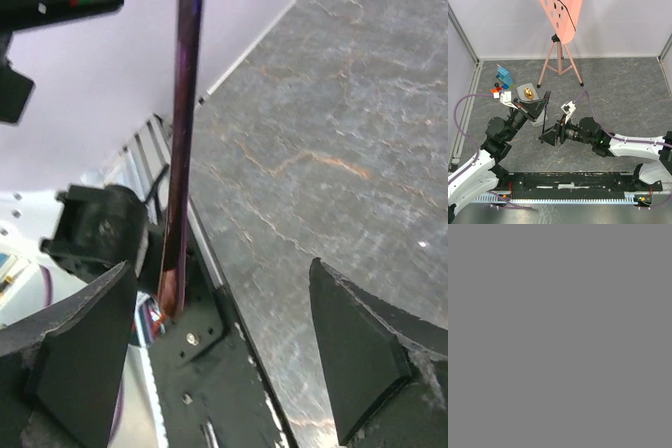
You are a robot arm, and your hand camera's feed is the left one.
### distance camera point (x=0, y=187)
That's 66.2cm.

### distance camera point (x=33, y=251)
That's 34.3cm.

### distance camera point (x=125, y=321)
That's 13.1cm.

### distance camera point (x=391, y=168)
That's 33.4cm.

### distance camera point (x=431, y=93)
That's 33.7cm.

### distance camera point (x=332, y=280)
That's 11.9cm.

